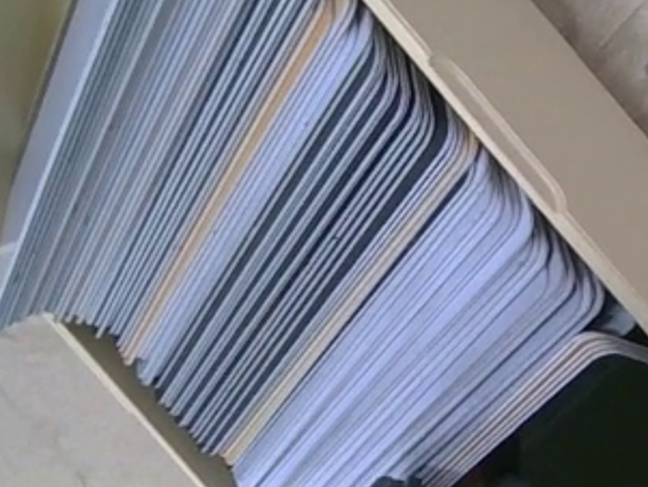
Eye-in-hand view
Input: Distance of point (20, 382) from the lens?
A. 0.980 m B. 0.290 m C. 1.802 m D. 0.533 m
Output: B. 0.290 m
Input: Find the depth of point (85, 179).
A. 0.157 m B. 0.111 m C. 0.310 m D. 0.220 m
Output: A. 0.157 m
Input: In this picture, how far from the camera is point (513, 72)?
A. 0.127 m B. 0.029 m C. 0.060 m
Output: A. 0.127 m
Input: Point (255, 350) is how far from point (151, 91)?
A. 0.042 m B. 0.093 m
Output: A. 0.042 m
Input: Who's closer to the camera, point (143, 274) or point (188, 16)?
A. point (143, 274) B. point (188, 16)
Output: B. point (188, 16)
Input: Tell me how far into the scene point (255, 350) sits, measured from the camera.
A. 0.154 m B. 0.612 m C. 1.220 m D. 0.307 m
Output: A. 0.154 m
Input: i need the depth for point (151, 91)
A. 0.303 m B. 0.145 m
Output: B. 0.145 m
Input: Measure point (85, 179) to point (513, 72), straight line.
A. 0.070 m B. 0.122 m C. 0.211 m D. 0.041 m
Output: A. 0.070 m
